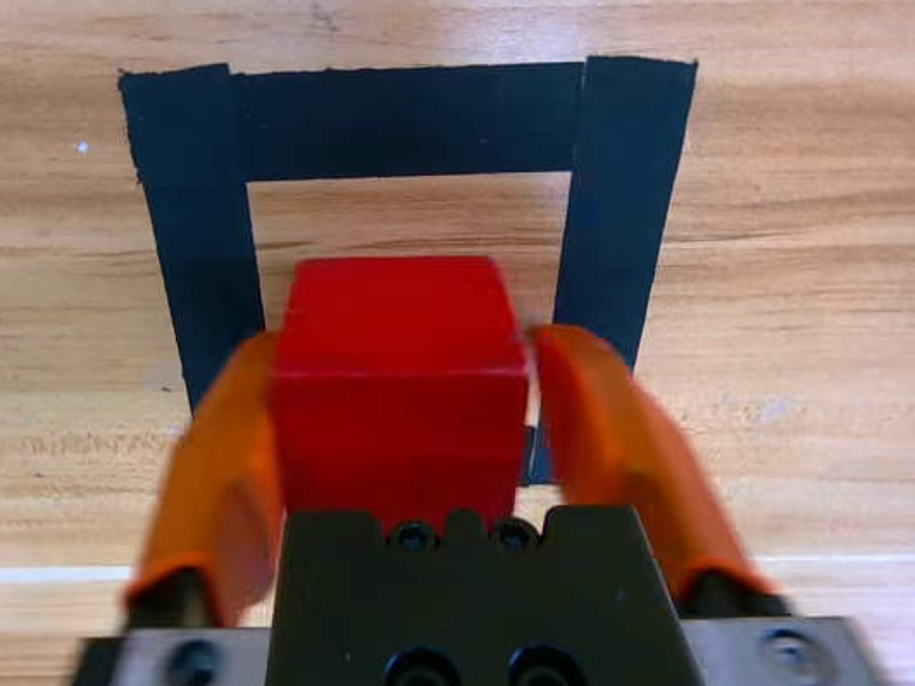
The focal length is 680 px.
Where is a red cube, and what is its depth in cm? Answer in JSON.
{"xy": [400, 361], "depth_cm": 10.4}
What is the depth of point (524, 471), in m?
0.166
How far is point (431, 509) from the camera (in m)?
0.114
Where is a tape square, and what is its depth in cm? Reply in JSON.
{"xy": [414, 121], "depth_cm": 12.4}
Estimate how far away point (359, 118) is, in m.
0.124
